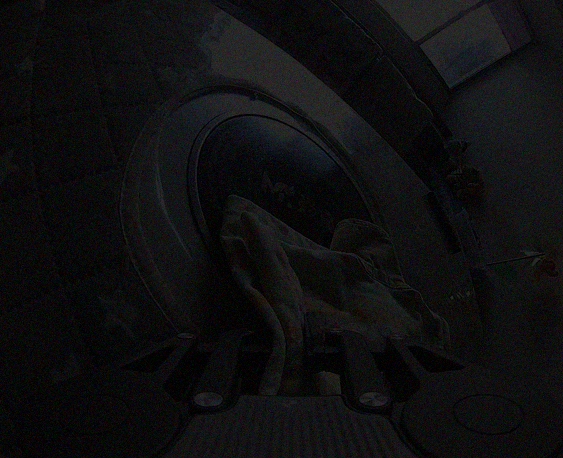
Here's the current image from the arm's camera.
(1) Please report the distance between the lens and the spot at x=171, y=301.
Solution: 13.7 cm
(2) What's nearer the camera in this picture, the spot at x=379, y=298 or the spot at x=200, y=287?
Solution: the spot at x=200, y=287
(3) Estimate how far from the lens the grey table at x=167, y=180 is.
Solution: 17.3 cm
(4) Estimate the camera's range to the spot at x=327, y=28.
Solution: 131.8 cm
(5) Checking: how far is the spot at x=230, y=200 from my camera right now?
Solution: 19.2 cm
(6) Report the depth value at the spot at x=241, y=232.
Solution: 17.1 cm
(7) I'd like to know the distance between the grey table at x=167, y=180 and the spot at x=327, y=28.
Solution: 164.2 cm
